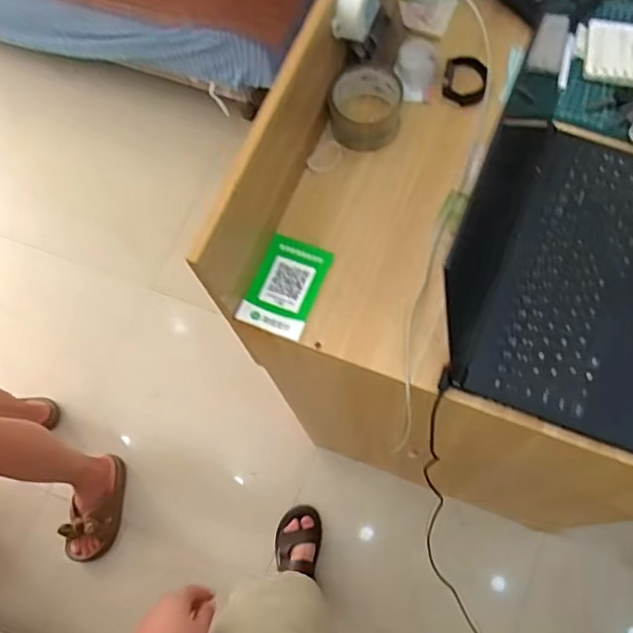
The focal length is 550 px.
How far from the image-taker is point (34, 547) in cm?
136.7

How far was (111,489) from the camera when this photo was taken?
132.7cm

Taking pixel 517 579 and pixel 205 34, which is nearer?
pixel 517 579

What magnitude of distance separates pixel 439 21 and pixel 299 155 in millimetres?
275

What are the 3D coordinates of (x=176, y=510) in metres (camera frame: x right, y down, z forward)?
(-0.363, 0.513, 1.420)

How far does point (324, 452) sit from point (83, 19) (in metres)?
1.254

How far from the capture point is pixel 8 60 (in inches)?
74.43

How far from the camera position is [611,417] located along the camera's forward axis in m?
0.564

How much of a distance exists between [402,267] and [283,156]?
0.596 feet

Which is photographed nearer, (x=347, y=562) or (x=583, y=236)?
(x=583, y=236)

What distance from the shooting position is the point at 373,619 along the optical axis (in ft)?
4.089

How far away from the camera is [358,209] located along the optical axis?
0.716 m

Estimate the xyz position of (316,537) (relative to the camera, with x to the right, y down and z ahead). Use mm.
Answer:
(2, 514, 1217)

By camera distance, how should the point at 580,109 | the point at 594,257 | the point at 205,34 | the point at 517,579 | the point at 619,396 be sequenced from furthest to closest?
1. the point at 205,34
2. the point at 517,579
3. the point at 580,109
4. the point at 594,257
5. the point at 619,396

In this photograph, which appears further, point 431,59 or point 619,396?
point 431,59

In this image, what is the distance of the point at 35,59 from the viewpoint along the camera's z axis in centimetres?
191.3

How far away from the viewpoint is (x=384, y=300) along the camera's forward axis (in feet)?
2.162

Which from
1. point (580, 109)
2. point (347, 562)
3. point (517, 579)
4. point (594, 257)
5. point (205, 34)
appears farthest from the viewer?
point (205, 34)

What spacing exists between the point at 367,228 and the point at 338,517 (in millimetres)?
882

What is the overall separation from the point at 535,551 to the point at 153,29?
1551mm

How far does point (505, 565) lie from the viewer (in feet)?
3.930

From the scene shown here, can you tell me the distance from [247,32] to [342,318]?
103.0 cm

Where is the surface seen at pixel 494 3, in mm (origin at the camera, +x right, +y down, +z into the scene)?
(237, -396, 788)
